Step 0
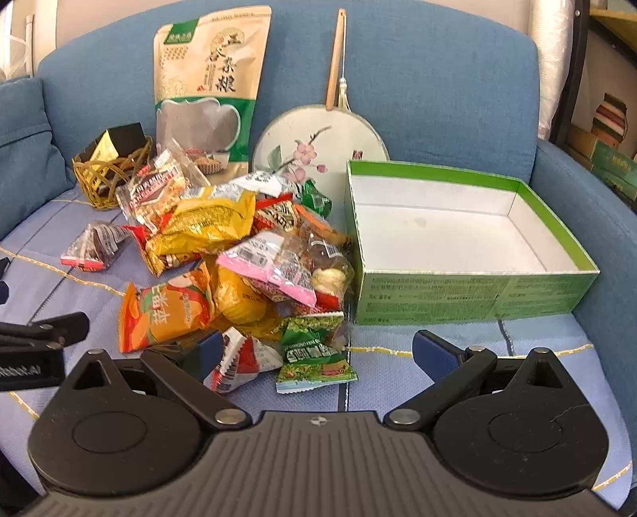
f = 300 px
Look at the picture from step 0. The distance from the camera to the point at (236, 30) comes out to 303 mm.
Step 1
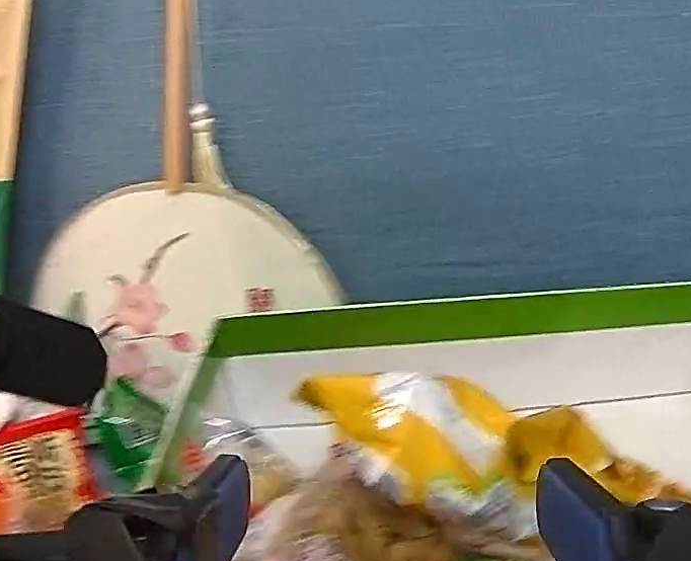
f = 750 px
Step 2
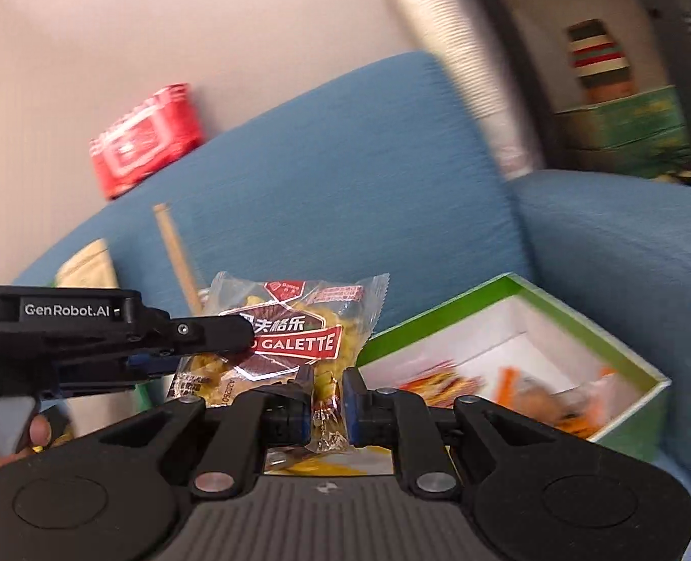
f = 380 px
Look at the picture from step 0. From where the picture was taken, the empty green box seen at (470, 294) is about 232 mm away.
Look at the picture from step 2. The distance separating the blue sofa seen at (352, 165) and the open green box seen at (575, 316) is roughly 246 mm.
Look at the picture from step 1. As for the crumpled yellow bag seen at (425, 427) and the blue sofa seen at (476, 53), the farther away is the blue sofa.
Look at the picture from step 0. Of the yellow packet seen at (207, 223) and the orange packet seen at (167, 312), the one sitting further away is the yellow packet.
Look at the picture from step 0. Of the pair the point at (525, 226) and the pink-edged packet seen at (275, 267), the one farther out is the point at (525, 226).
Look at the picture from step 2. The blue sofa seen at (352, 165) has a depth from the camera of 361 mm.
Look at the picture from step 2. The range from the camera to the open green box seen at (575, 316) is 229 mm.
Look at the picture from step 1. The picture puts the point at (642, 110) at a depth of 380 mm.
